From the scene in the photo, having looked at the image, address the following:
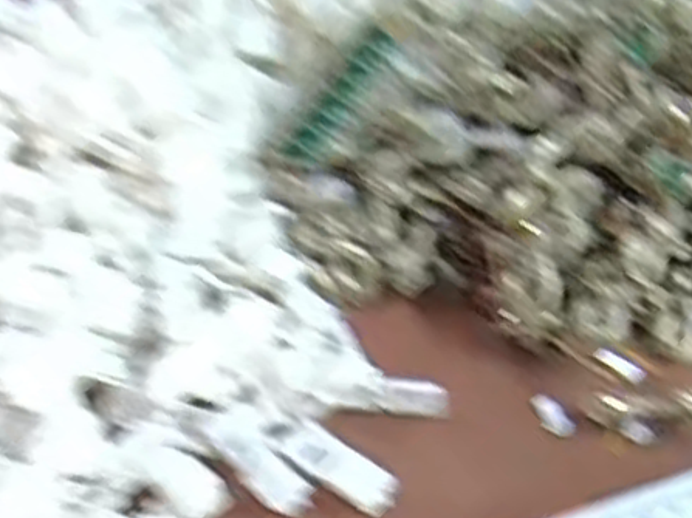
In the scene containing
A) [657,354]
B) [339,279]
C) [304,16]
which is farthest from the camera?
[304,16]

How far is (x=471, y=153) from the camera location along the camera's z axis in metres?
0.517

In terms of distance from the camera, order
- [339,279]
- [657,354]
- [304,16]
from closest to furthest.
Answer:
[657,354]
[339,279]
[304,16]

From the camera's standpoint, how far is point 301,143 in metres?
0.516

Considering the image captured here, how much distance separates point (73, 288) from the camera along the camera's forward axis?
1.679 ft

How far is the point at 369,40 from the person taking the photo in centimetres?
52.0

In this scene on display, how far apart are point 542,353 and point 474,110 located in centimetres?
13.3

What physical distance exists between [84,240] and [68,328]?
4.5 cm

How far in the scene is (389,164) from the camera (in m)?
0.516

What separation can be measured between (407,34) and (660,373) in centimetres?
21.1

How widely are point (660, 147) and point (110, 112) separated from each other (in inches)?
10.58

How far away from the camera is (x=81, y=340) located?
0.486 m

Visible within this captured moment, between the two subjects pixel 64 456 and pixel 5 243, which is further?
pixel 5 243

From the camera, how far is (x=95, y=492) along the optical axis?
0.466 metres

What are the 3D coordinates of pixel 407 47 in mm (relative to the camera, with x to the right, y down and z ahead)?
(32, -105, 535)

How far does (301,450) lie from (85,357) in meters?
0.105

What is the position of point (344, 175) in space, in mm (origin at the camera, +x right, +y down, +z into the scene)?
(0, -40, 524)

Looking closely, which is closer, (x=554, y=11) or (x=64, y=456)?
(x=64, y=456)

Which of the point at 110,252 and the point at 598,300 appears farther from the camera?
the point at 110,252

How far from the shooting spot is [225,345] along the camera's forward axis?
1.576ft

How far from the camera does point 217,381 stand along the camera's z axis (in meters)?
0.477

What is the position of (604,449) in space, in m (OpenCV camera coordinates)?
(0.113, 0.083, 0.444)

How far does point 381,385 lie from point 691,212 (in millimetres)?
166
